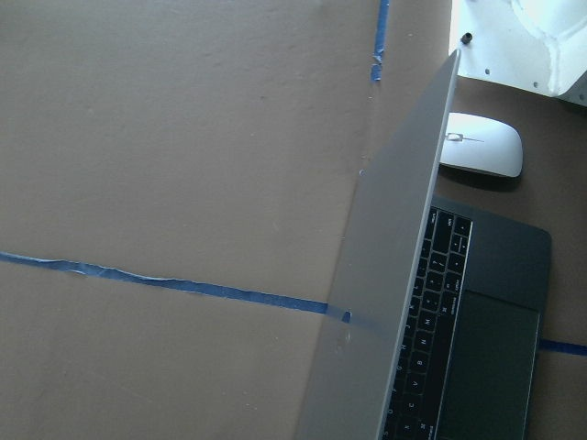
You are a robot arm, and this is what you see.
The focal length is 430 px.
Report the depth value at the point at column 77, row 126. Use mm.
384 millimetres
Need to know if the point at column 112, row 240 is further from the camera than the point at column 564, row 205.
No
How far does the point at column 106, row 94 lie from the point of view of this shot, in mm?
394 millimetres
